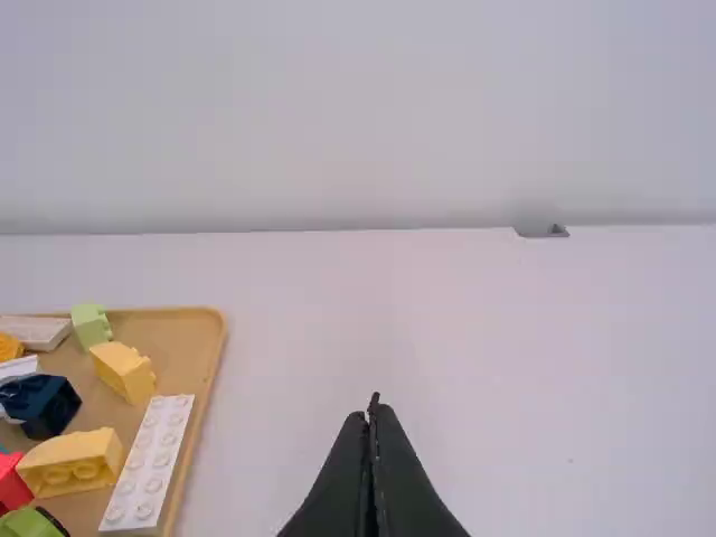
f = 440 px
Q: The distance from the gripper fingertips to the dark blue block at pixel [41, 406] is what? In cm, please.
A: Around 29.5 cm, I'd say.
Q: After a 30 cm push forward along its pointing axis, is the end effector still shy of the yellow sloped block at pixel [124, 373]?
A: No.
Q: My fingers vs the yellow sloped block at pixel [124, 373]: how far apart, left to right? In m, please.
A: My estimate is 0.176 m to the left.
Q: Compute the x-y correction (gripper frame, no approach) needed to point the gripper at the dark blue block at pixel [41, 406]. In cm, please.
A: The alignment correction needed for the dark blue block at pixel [41, 406] in gripper coordinates is 21.7 cm to the left and 13.3 cm down.
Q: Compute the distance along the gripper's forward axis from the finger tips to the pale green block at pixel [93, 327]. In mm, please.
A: Roughly 239 mm.
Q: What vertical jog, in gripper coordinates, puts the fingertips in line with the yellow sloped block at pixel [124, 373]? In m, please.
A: The gripper should go 0.130 m down.
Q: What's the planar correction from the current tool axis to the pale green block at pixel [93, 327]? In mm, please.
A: Shift 233 mm to the left and 130 mm down.
